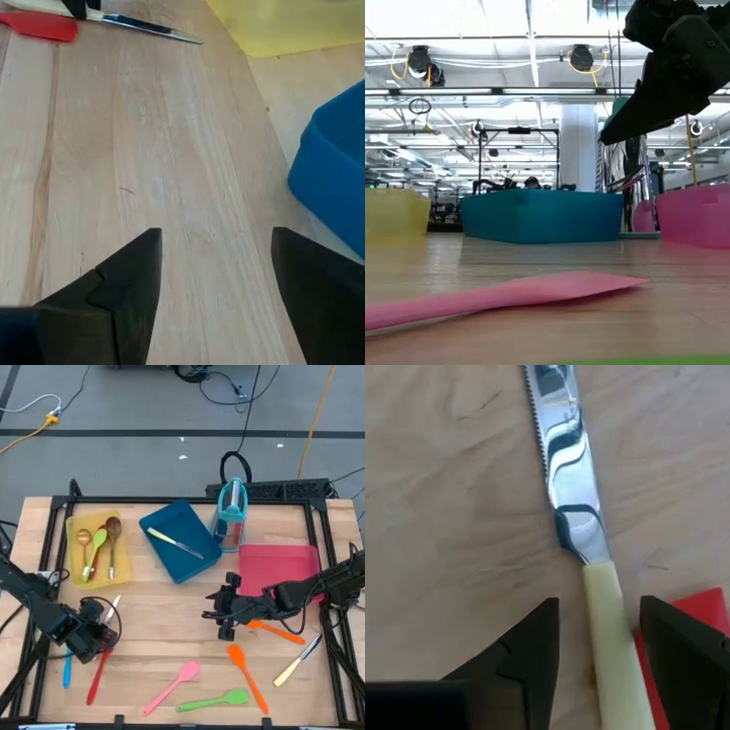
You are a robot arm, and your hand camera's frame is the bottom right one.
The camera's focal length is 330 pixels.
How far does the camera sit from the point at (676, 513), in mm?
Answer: About 118 mm
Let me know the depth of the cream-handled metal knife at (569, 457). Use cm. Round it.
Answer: About 11 cm
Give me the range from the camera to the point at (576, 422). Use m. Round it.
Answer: About 0.11 m
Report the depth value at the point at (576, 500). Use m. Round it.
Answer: About 0.11 m
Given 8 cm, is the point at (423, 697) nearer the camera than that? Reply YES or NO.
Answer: YES
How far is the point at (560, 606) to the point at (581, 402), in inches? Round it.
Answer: About 3 in
